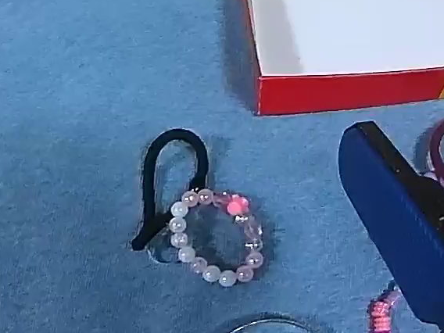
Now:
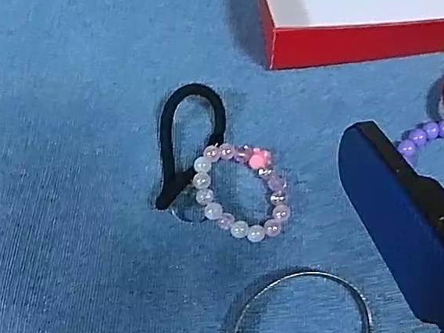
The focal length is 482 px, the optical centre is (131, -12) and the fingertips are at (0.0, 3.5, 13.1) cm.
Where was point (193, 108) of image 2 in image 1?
[177, 153]
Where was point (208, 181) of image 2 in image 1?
[183, 226]
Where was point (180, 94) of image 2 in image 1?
[165, 138]
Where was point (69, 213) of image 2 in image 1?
[50, 249]
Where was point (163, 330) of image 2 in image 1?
out of view
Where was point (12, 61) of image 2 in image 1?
[7, 99]
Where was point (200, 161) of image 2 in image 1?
[177, 205]
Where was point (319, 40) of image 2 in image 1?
[308, 88]
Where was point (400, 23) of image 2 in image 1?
[392, 71]
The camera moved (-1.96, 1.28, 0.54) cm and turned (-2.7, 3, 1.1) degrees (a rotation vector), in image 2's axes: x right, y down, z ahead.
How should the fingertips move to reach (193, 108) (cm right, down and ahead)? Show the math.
Match in image 1: (177, 153)
Lens distortion: small
With the camera's turn undone = (177, 153) rotated by (2.7, -3, -1.1) degrees = (154, 127)
Disparity in x = 154 − 193 = -39 px
Pixels from centre = 154 − 131 = 23 px
Depth = (focal length × move right − pixels from centre × move ahead) ÷ disparity = (482 × (-1.96) − 23 × 0.54) ÷ (-39) = (-944.72 − 12.42) ÷ (-39) = -957.14 ÷ (-39) = 24.5 cm
Right of the camera ≈ 3.2 cm
Down from the camera ≈ 6.3 cm
From the fingertips = (right, down, depth) − fingertips = (3.2, 6.3, 24.5) − (0.0, 3.5, 13.1) = (3.2, 2.8, 11.4) cm
Would closing now pinch that exact spot? no
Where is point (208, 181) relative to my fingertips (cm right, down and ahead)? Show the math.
Match in image 1: (183, 226)
Lens distortion: large, but it mostly cancels out here
With the camera's turn undone = (183, 226) rotated by (2.7, -3, -1.1) degrees = (161, 197)
Disparity in x = 161 − 208 = -47 px
Pixels from centre = 161 − 131 = 30 px
Depth = (focal length × move right − pixels from centre × move ahead) ÷ disparity = (482 × (-1.96) − 30 × 0.54) ÷ (-47) = (-944.72 − 16.2) ÷ (-47) = -960.92 ÷ (-47) = 20.4 cm
Right of the camera ≈ 3.5 cm
Down from the camera ≈ 8.8 cm
From the fingertips = (right, down, depth) − fingertips = (3.5, 8.8, 20.4) − (0.0, 3.5, 13.1) = (3.5, 5.3, 7.3) cm
Would closing now pinch that exact spot? no
